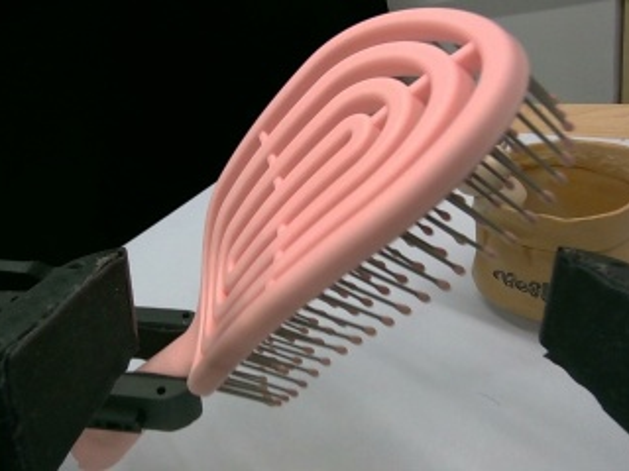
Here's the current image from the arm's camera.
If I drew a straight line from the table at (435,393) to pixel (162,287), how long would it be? 11.0 inches
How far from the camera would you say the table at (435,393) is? 8.9 inches
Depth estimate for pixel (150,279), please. 16.9 inches
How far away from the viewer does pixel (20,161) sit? 40.0 inches
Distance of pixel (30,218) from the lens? 41.7 inches
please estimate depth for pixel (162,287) 16.0 inches
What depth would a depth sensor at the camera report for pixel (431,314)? 10.5 inches
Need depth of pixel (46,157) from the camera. 41.5 inches
